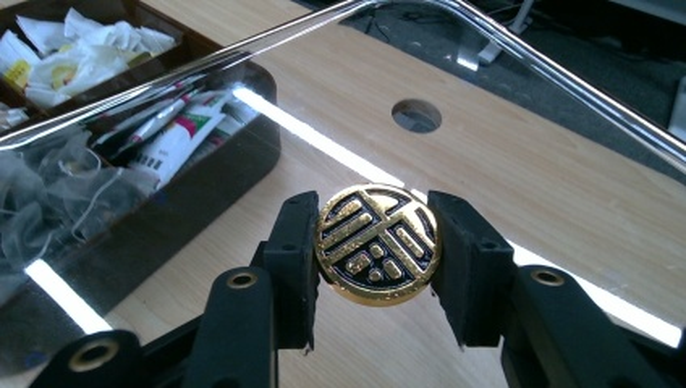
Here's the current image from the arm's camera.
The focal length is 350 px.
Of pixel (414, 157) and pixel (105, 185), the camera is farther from pixel (414, 157).
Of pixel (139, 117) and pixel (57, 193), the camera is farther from pixel (139, 117).
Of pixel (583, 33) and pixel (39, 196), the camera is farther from pixel (583, 33).
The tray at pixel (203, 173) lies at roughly 22.5 centimetres from the camera.
